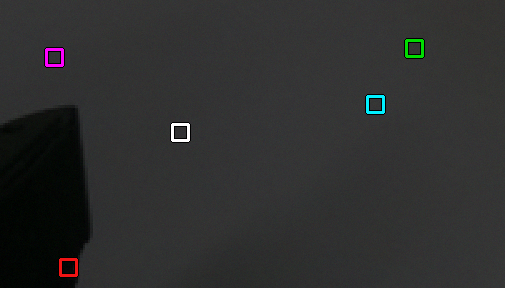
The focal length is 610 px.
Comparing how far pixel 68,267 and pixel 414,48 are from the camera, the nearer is pixel 68,267.
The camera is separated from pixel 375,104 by 17.5 cm.
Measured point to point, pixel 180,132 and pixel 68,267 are 8.1 cm apart.
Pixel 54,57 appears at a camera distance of 17.6 cm.
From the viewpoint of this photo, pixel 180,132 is 16.5 cm away.
